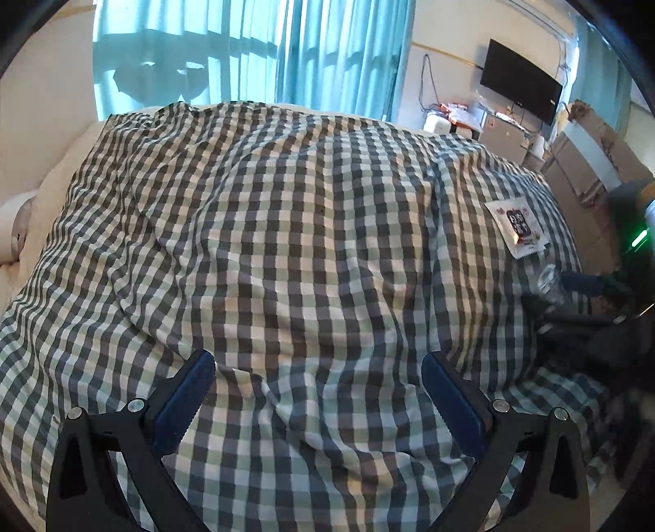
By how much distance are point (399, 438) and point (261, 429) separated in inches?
3.38

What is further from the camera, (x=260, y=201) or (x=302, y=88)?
(x=302, y=88)

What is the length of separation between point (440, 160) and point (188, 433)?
324 mm

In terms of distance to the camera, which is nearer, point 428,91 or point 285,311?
point 285,311

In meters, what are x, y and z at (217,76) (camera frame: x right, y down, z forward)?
(-0.469, -0.963, 0.830)

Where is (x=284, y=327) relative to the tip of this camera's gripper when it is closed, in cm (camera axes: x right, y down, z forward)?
(-2.2, -0.2, 4.0)

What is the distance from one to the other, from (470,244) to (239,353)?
201mm

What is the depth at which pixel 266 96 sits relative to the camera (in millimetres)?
1460

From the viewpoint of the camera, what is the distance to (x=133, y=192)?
0.703 ft

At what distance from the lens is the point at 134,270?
0.619 feet

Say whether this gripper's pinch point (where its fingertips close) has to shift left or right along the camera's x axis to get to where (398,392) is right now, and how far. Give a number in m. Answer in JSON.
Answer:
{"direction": "right", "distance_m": 0.056}

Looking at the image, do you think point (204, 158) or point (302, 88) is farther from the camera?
point (302, 88)

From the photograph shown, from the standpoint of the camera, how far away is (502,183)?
211 mm

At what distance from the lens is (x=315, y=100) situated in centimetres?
165.1

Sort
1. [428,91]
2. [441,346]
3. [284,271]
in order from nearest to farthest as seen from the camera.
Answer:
[441,346] < [284,271] < [428,91]

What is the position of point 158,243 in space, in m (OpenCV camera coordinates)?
(-0.151, -0.035, 0.204)

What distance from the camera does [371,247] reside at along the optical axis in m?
0.199

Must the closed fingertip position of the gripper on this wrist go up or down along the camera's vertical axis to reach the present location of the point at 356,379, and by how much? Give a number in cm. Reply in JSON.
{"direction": "down", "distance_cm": 3.1}

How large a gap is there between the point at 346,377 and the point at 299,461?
0.212 ft

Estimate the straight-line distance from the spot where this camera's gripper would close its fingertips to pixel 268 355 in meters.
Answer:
0.046

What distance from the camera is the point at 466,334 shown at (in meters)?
0.167

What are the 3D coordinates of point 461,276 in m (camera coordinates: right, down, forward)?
(0.115, -0.003, 0.178)

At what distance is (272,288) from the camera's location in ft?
0.594

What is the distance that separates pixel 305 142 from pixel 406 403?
0.265 m

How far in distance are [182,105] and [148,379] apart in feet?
1.139

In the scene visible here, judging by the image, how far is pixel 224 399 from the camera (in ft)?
0.472

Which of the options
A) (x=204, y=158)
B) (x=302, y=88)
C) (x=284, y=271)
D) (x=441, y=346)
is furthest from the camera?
(x=302, y=88)
